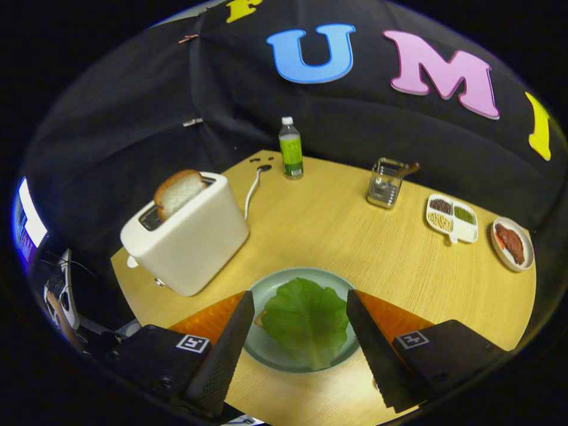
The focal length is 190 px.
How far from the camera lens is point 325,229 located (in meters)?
0.41

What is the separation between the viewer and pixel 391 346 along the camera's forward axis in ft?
0.19

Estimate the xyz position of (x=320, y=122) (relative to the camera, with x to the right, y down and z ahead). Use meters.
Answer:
(0.124, -0.373, 0.612)

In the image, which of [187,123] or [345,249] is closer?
[345,249]

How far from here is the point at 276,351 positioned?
21.3 centimetres

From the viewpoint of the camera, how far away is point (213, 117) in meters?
0.90

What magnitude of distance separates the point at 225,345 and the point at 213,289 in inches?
11.86

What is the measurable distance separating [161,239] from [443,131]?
70.8cm

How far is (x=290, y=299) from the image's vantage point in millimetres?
263

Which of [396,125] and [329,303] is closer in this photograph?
[329,303]

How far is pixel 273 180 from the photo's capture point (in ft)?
2.03

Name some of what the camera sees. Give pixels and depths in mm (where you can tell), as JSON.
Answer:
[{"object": "orange mat", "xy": [390, 313], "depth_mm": 90}, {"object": "pale green plate", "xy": [278, 281], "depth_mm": 305}, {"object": "green leaf", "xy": [306, 319]}, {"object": "divided white dish", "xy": [452, 219], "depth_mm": 331}, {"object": "green-labelled bottle", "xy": [290, 148], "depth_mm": 532}, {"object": "metal holder", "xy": [385, 182], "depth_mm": 394}]

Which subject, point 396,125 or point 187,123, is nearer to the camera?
point 396,125

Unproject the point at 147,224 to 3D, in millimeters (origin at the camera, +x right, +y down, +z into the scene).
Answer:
(-228, 19, 263)

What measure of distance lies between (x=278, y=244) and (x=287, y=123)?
37.2 cm

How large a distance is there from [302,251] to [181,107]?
110.4cm

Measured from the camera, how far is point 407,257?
0.31 meters

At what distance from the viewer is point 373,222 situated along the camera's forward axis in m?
0.41
